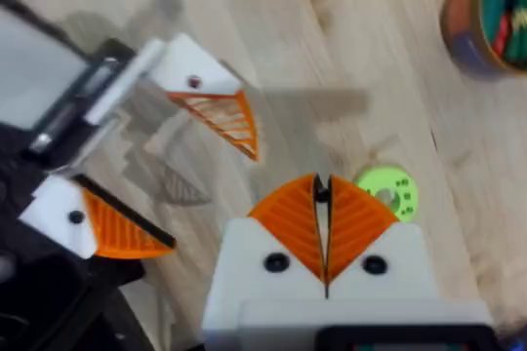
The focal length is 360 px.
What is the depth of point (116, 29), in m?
0.391
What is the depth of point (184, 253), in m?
0.456
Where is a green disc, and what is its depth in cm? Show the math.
Position in the image: (385, 180)
Edges: (369, 168), (417, 208)
Size in the image = √((417 - 369)² + (208 - 168)²) = 62 px
Real size ≈ 8.4 cm
Depth = focal length × real size / size in the image = 360 × 8.4 / 62 = 48.8 cm
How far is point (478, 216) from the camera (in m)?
0.507
